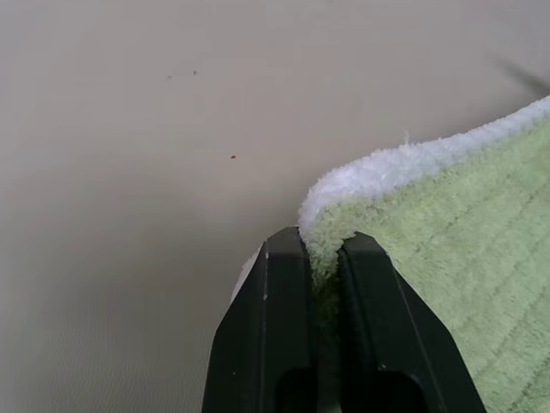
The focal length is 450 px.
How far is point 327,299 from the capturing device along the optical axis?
8.2 cm

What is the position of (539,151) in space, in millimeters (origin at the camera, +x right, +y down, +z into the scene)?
(90, -19, 152)

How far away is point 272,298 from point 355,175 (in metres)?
0.04

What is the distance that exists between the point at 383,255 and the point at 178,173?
95 mm

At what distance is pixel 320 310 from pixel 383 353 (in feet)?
0.07

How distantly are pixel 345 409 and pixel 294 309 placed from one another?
0.02 meters

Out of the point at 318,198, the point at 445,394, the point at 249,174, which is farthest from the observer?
the point at 249,174

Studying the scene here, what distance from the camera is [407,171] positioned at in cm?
10.7

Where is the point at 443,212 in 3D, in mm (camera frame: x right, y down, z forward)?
(44, 1, 116)

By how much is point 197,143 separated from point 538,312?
0.395 ft

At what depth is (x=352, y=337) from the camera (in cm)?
6.8

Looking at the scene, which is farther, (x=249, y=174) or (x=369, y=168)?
(x=249, y=174)

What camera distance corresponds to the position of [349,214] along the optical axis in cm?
8.9

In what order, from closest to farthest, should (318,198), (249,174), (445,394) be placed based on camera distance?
(445,394)
(318,198)
(249,174)

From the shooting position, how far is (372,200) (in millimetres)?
97

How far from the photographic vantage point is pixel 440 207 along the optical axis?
116mm

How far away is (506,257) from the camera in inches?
4.80

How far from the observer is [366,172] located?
0.10m

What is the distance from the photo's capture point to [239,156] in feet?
0.54

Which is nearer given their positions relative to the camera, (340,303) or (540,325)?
(340,303)

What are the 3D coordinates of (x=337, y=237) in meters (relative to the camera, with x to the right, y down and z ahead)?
(0.012, 0.006, 0.084)
